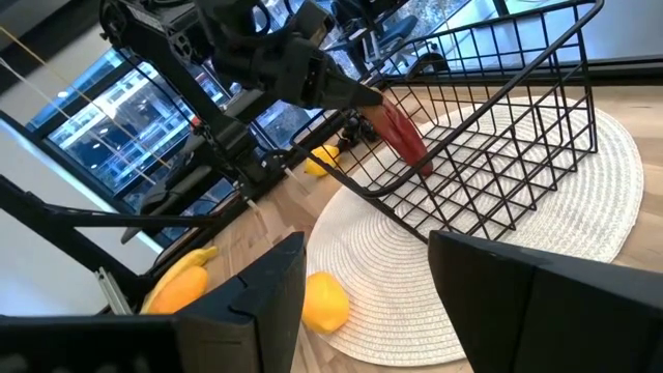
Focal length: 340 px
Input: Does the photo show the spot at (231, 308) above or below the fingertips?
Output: below
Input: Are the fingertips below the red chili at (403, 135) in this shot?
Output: yes
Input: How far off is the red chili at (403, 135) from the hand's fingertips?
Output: 30.7 centimeters
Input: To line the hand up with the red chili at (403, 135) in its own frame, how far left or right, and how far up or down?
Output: right by 6.5 centimeters, down by 2.7 centimeters
